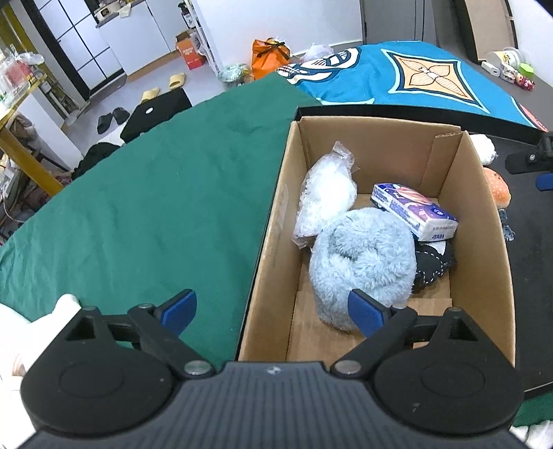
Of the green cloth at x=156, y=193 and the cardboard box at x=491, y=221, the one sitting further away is the green cloth.
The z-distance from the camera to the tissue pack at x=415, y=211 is 6.9 in.
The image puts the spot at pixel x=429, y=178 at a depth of 8.3 in.
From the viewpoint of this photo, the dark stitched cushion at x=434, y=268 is 6.6 in away.
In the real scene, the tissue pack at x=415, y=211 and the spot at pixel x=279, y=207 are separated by 4.2 in, point to point.
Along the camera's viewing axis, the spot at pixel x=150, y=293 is 10.8 in out.
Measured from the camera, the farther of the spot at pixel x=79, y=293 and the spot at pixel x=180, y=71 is the spot at pixel x=180, y=71.
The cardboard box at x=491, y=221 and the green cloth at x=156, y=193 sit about 15.6 in from each other.
